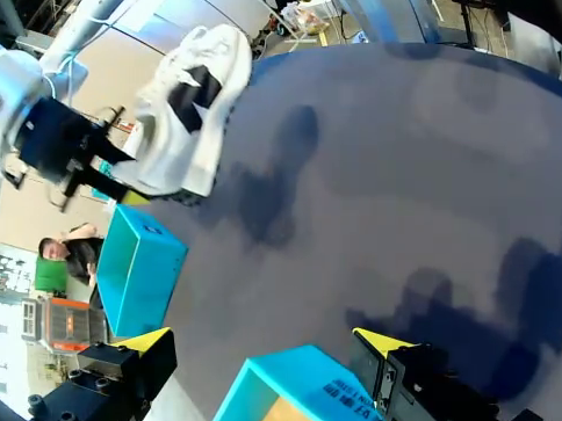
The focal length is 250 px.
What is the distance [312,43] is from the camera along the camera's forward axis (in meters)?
1.89

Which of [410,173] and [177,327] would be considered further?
[177,327]

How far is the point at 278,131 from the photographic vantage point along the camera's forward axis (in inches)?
21.23

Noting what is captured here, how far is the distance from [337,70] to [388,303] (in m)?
0.49

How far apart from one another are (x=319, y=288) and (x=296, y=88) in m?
0.46

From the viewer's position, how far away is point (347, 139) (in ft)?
1.39

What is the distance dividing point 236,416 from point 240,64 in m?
0.49

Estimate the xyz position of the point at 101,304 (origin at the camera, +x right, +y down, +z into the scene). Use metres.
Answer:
(-1.360, 0.677, 1.394)

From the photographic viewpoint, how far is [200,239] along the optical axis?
23.14 inches

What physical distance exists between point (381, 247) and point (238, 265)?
0.28 meters

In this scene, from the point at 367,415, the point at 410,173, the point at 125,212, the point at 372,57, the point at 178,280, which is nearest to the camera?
the point at 367,415

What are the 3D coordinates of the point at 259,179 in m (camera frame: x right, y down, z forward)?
(-0.046, -0.068, 0.525)

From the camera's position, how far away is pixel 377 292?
312mm

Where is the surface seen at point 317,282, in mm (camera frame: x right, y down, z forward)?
(59, 112, 373)

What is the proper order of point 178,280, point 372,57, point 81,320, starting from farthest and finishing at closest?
point 81,320 > point 178,280 > point 372,57

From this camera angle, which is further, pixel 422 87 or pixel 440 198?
pixel 422 87

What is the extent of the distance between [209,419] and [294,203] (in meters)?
0.52

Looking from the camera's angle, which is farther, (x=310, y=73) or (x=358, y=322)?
(x=310, y=73)

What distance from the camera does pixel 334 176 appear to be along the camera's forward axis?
41.7 centimetres

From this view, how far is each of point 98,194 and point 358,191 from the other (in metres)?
1.91

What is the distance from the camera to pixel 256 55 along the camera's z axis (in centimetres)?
229.8

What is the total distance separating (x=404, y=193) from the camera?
1.100 feet

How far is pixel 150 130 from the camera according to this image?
0.826ft
